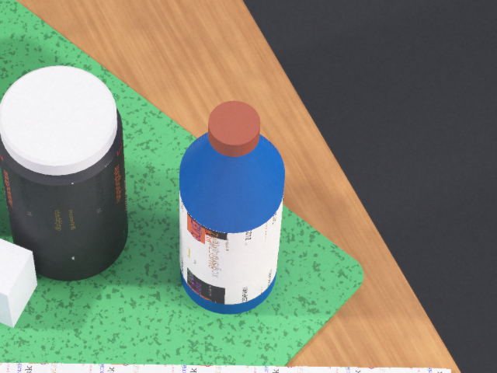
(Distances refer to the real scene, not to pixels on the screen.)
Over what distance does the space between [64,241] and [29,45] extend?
202 millimetres

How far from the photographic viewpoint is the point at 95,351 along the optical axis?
121.6 cm

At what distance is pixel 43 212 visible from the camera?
115.8 centimetres

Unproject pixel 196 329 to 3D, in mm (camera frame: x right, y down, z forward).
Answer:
(-34, 92, 1226)

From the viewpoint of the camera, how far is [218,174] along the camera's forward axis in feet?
3.628

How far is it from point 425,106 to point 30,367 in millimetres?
914

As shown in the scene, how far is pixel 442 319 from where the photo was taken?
1911 mm

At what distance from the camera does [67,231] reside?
117.6 centimetres

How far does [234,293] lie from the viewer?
3.957 feet

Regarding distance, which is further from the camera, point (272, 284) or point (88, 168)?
point (272, 284)

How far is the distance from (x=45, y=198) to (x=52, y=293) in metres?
0.114

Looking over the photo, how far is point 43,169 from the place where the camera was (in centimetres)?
111.7

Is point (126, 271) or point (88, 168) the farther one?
point (126, 271)

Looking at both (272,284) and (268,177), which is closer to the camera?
(268,177)

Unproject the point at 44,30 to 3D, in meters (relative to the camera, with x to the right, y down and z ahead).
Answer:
(-0.144, -0.110, 1.339)

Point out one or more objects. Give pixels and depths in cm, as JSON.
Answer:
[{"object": "bottle", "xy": [230, 212], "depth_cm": 111.9}]

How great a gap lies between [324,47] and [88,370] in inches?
36.37

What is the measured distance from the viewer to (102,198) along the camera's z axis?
1.161m
